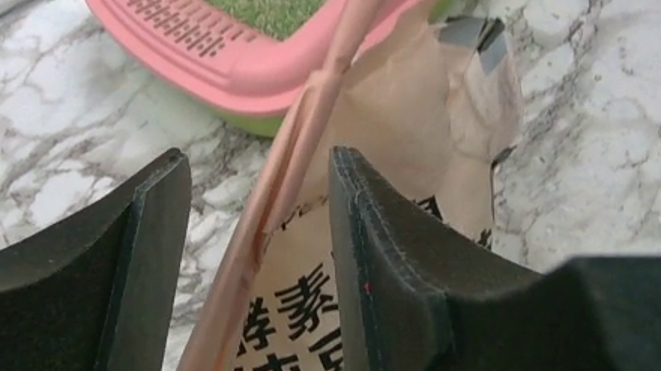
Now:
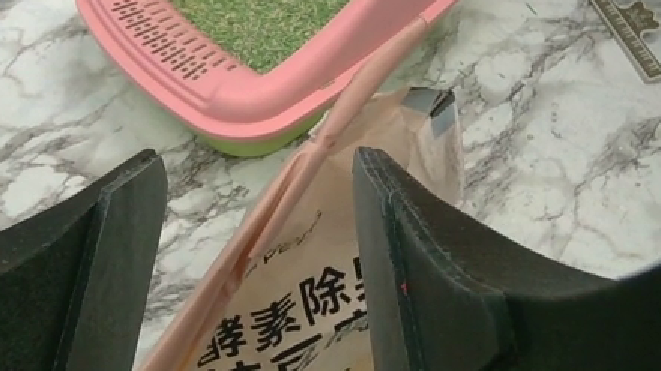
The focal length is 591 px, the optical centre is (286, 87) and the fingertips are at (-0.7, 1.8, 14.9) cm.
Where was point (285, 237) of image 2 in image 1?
[305, 197]
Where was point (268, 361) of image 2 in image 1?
[305, 350]
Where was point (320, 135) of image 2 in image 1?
[329, 59]
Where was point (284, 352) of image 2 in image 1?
[324, 337]
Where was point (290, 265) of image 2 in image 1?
[317, 229]
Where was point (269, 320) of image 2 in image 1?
[299, 300]
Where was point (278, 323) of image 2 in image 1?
[311, 303]
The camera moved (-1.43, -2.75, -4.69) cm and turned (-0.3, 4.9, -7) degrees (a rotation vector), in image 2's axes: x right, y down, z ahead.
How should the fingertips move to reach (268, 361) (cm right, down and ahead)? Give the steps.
Match in image 1: (305, 350)
Lens distortion: small
Corrected for the turn = (305, 350) rotated by (0.3, -4.9, 7) degrees = (222, 344)
Disparity in x = 222 - 268 = -46 px
Pixels from centre = 222 - 286 = -64 px
Depth = (focal length * move right - pixels from centre * move ahead) / disparity = (591 * (-1.43) - (-64) * (-4.69)) / (-46) = (-845.13 - 300.16) / (-46) = -1145.29 / (-46) = 24.9 cm
Right of the camera = (x - centre x) * depth / focal length = (268 - 286) * 24.9 / 591 = -0.8 cm
Down from the camera = (y - centre y) * depth / focal length = (361 - 87) * 24.9 / 591 = 11.5 cm
From the fingertips = (right, down, depth) - fingertips = (-0.8, 11.5, 24.9) - (-0.7, 1.8, 14.9) = (-0.1, 9.7, 10.0) cm
Between the fingers? no
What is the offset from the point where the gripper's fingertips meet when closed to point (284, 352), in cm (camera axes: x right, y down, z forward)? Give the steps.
Match in image 1: (324, 337)
Lens distortion: small
Corrected for the turn = (324, 337) rotated by (0.3, -4.9, 7) degrees = (243, 333)
Disparity in x = 243 - 284 = -41 px
Pixels from centre = 243 - 286 = -43 px
Depth = (focal length * move right - pixels from centre * move ahead) / disparity = (591 * (-1.43) - (-43) * (-4.69)) / (-41) = (-845.13 - 201.67) / (-41) = -1046.8 / (-41) = 25.5 cm
Right of the camera = (x - centre x) * depth / focal length = (284 - 286) * 25.5 / 591 = -0.1 cm
Down from the camera = (y - centre y) * depth / focal length = (352 - 87) * 25.5 / 591 = 11.4 cm
From the fingertips = (right, down, depth) - fingertips = (-0.1, 11.4, 25.5) - (-0.7, 1.8, 14.9) = (0.6, 9.6, 10.6) cm
Between the fingers? no
